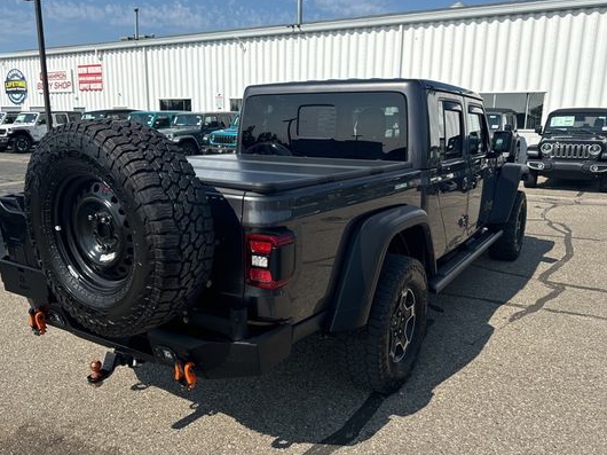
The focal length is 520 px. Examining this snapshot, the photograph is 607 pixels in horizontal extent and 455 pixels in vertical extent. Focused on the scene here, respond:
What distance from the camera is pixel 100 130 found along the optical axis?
226 cm

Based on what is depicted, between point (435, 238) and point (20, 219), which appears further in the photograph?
point (435, 238)

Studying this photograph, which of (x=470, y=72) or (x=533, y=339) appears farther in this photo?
(x=470, y=72)

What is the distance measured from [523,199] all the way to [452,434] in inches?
168

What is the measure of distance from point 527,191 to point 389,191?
10842 millimetres

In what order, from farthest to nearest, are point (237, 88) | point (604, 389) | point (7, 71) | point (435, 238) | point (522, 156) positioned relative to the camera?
point (7, 71) → point (237, 88) → point (522, 156) → point (435, 238) → point (604, 389)

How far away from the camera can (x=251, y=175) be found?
2762 mm

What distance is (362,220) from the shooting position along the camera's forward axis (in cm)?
290

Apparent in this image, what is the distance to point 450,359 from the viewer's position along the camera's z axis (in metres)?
3.65

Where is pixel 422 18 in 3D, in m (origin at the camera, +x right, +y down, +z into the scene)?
(4.00, -7.02, 17.81)

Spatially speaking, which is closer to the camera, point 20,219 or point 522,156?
point 20,219

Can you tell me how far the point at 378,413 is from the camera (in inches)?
117

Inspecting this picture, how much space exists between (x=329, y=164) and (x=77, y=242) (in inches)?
66.7

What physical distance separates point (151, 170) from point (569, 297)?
4.39m

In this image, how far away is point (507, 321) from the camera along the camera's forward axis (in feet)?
14.4

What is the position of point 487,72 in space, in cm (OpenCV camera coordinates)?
(598, -502, 1715)

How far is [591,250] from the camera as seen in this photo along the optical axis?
22.7ft

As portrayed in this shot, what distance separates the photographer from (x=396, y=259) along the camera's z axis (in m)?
3.15

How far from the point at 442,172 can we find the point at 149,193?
2500 millimetres

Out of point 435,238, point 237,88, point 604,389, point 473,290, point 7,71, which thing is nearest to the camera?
point 604,389

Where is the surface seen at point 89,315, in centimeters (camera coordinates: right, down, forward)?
(-100, 41, 242)

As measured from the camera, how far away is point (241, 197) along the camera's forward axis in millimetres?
2264

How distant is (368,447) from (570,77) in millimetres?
16460
